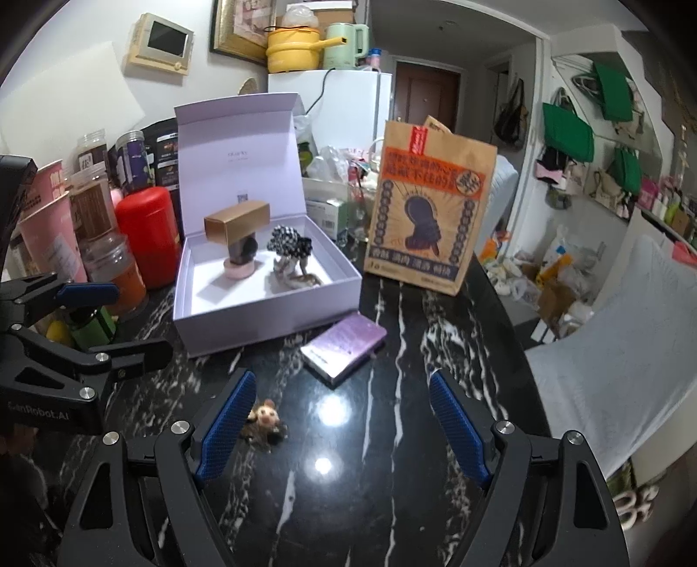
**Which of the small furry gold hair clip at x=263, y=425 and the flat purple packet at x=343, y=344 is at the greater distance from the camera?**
The flat purple packet

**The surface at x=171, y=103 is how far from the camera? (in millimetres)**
Around 471 millimetres

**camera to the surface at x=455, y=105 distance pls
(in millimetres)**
Around 2815 millimetres

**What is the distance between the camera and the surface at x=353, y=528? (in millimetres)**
Around 150 millimetres

